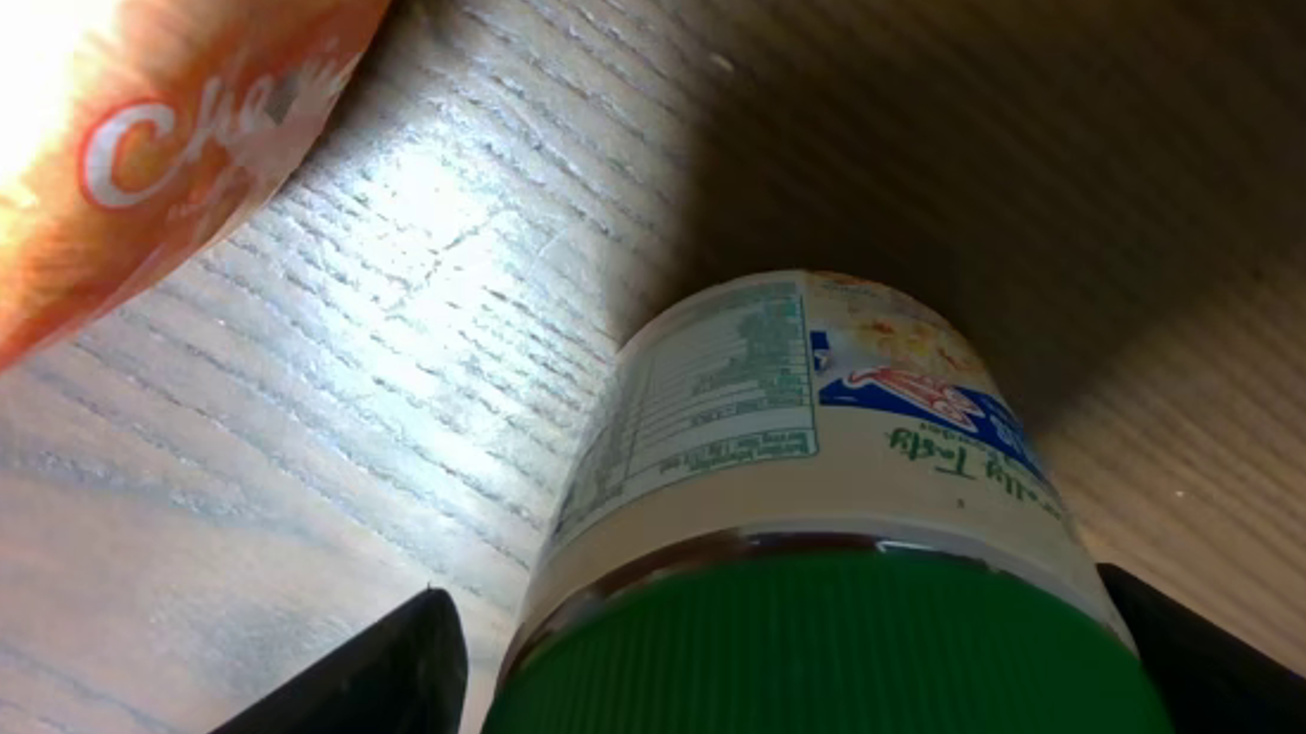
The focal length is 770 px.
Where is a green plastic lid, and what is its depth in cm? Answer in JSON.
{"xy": [848, 671], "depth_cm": 5.2}
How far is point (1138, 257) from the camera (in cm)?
11.4
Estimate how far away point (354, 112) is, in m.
0.105
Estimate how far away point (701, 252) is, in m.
0.115
